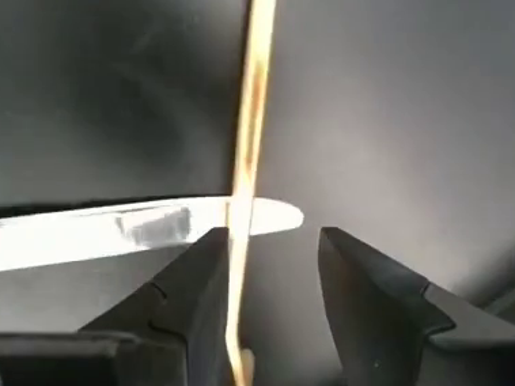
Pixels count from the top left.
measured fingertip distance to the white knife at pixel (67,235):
6.5cm.
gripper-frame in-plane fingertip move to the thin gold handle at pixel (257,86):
Left: 0.6cm and up: 3.4cm.
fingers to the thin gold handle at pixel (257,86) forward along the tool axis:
2.9cm.
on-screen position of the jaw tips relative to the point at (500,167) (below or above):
Below.
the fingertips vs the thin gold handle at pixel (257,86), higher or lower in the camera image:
Lower.
